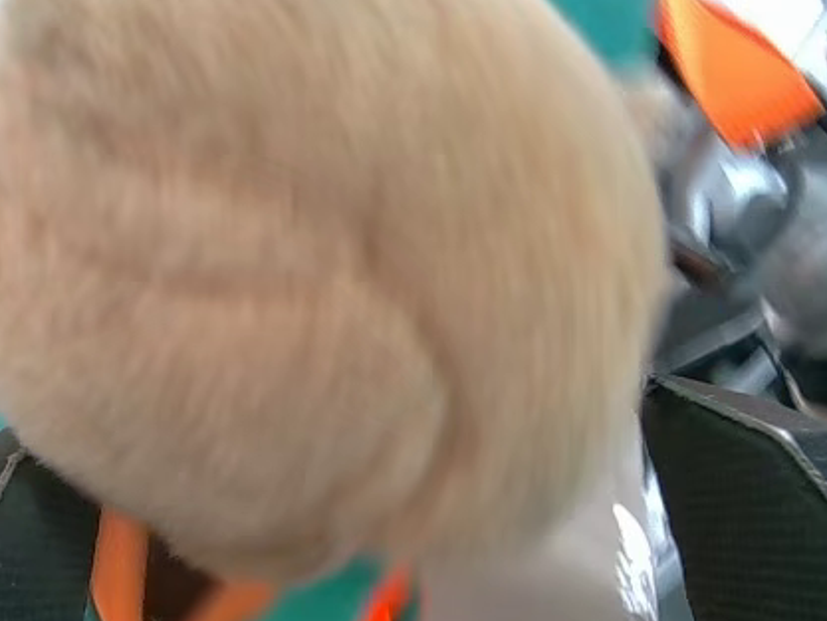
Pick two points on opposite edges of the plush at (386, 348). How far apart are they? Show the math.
Real span ≈ 6.7 cm
Edge pixels: (19, 436), (666, 282)
Span in pixels = √((666 - 19)² + (436 - 282)²) = 665 px
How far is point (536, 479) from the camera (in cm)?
7.5
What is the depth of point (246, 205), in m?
0.07
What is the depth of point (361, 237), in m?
0.07
